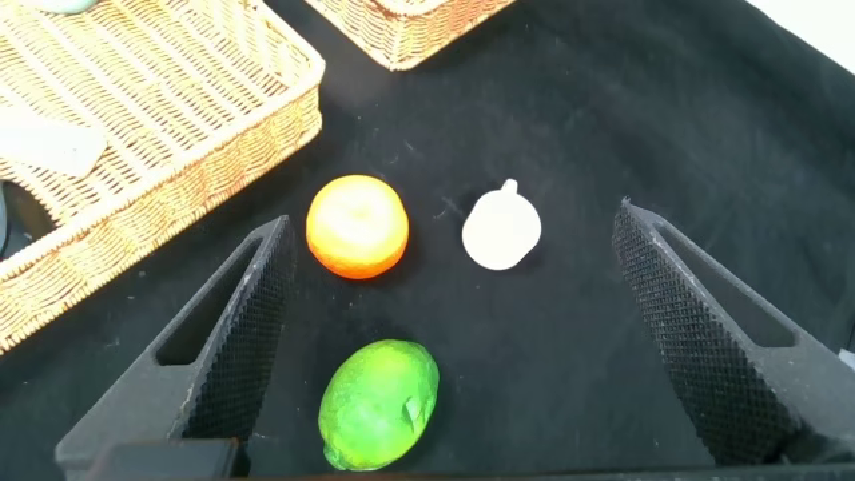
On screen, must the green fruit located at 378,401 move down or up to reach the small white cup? Up.
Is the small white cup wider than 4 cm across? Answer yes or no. Yes.
